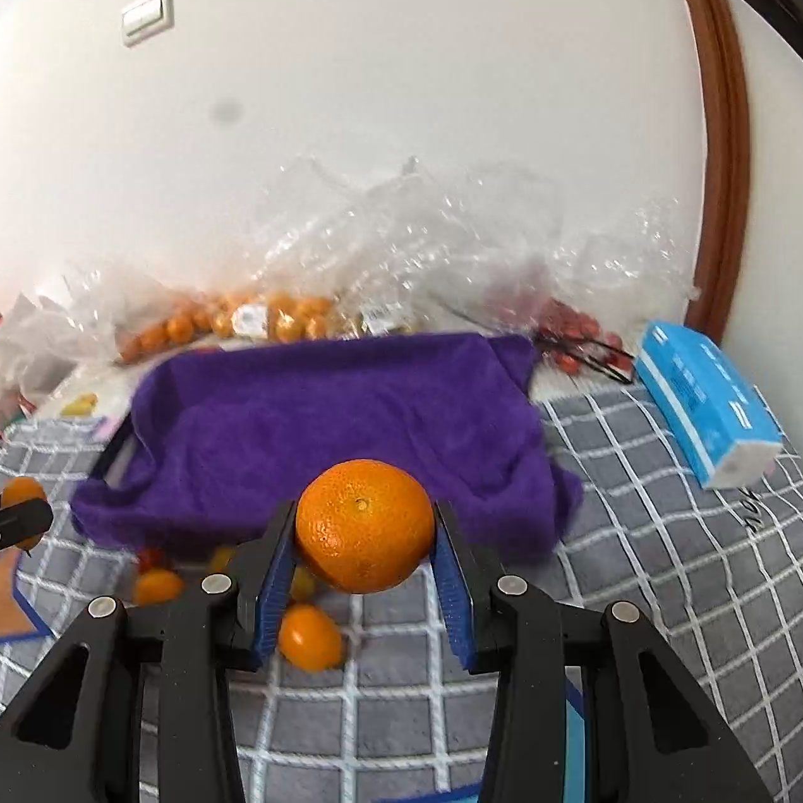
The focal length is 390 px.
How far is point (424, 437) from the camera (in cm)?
29.3
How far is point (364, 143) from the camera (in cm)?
39.0
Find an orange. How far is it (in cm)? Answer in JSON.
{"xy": [365, 516], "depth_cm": 10.1}
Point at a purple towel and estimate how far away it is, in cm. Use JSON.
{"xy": [235, 433], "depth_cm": 31.9}
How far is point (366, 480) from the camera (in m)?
0.109
